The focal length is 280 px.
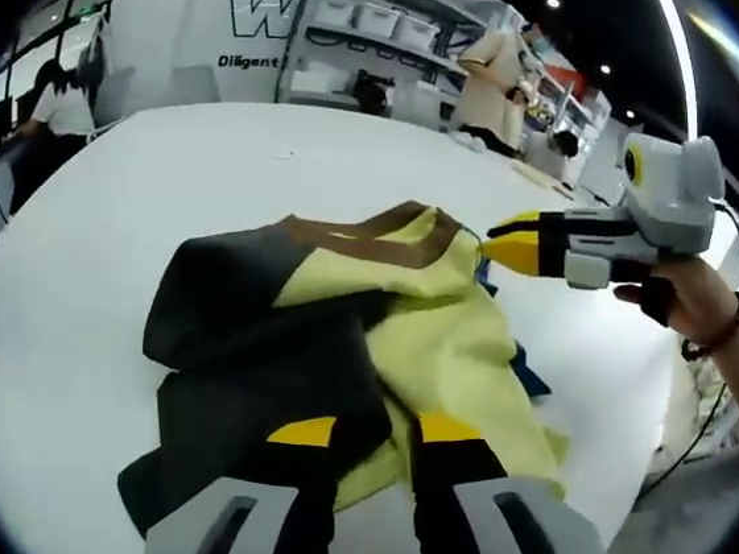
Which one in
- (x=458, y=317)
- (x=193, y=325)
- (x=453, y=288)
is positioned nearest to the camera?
(x=193, y=325)

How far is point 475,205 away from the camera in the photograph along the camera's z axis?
43.6cm

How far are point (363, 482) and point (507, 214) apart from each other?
0.488 metres

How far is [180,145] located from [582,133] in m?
4.880

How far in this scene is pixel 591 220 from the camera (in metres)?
0.159

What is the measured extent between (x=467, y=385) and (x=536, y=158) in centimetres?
251.9

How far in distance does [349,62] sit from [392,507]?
112.06 inches

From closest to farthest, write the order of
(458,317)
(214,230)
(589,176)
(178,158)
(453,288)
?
(458,317), (453,288), (214,230), (178,158), (589,176)

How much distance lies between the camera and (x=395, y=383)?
0.130m

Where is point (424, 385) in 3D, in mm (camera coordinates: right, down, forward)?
(26, 51, 123)

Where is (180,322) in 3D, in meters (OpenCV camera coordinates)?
(-0.089, 0.020, 0.109)

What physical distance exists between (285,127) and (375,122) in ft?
1.326

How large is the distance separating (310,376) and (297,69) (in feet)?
7.378

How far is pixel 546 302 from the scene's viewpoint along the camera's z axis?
27.3 centimetres

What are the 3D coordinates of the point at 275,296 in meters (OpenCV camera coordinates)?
(-0.045, 0.009, 0.128)

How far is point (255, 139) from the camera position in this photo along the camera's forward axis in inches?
16.72

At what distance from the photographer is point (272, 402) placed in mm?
106

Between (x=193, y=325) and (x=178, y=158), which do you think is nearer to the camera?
(x=193, y=325)

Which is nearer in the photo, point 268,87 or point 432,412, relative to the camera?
point 432,412

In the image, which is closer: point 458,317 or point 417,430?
point 417,430

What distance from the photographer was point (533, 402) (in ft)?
0.540

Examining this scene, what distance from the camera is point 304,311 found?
13.2cm

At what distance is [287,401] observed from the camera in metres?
0.108
